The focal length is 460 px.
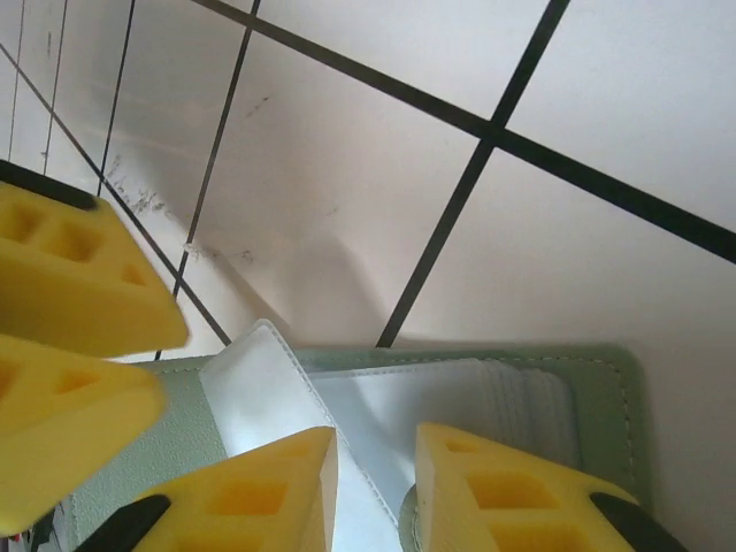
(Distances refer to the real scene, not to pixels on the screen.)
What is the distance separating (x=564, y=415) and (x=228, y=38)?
0.157 m

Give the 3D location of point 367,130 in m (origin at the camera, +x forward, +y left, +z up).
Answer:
(0.116, 0.000, 0.039)

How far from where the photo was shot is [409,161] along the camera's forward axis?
0.108 metres

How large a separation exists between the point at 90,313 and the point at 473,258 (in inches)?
3.47

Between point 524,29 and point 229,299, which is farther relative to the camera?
point 229,299

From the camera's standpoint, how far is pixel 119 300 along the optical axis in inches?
4.01

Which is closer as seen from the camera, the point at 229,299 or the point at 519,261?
the point at 519,261

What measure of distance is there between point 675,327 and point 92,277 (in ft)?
0.374

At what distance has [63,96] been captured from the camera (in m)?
0.278

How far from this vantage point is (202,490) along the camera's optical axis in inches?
2.59

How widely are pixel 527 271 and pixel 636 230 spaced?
0.067ft

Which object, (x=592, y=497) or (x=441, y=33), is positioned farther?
(x=441, y=33)

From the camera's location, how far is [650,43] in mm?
75

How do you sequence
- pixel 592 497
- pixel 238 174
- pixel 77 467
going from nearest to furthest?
pixel 592 497, pixel 77 467, pixel 238 174

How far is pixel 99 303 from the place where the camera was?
0.102 metres

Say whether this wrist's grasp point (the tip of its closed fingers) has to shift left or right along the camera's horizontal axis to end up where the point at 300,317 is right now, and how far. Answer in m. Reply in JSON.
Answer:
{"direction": "left", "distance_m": 0.022}

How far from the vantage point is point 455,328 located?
10.1 cm

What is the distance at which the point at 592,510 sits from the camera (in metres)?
0.059

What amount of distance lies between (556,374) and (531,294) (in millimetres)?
16

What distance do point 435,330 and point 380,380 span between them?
0.67 inches

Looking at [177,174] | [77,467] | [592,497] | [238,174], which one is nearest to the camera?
[592,497]

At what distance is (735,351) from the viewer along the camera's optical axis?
0.069 metres

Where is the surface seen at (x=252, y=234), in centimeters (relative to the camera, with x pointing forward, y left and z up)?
(15.1, 3.8, 1.6)

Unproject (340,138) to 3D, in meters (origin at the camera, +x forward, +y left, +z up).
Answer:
(0.123, 0.007, 0.038)

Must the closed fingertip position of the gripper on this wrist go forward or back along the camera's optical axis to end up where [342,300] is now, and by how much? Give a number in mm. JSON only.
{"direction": "forward", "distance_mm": 31}

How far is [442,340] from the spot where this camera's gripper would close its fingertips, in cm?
2.8

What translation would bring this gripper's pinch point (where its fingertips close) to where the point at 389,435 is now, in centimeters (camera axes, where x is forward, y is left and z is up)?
(0.7, -0.3, 0.0)
